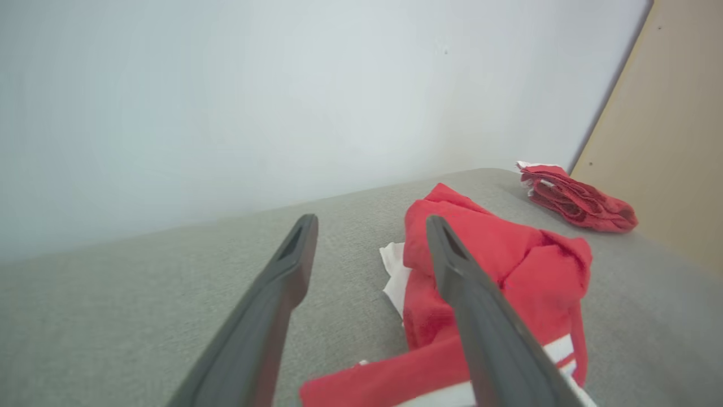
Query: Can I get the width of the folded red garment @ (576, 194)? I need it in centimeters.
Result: 5.6 centimeters
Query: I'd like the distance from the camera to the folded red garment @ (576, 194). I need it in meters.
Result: 0.374 meters
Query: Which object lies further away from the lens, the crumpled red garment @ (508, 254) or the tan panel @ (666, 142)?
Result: the tan panel
